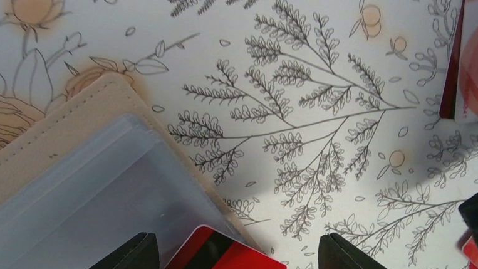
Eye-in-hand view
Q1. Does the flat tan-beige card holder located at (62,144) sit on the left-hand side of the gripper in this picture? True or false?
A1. True.

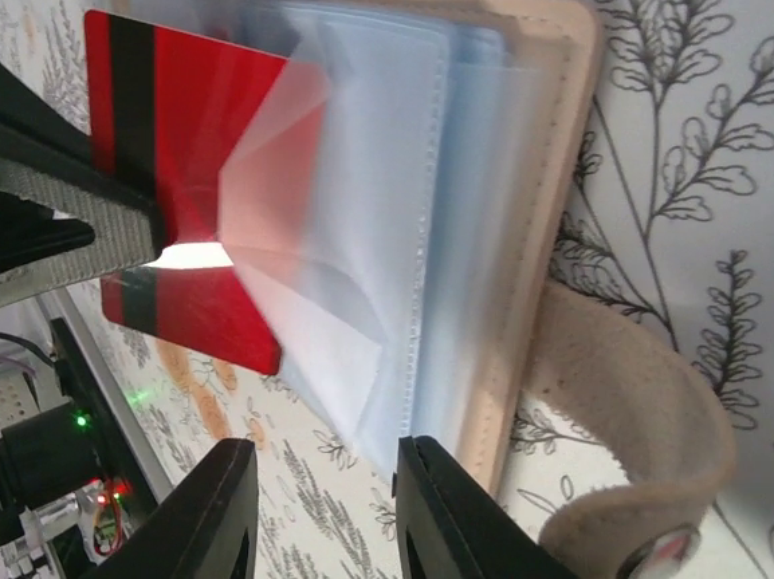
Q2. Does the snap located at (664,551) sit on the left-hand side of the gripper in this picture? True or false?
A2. False.

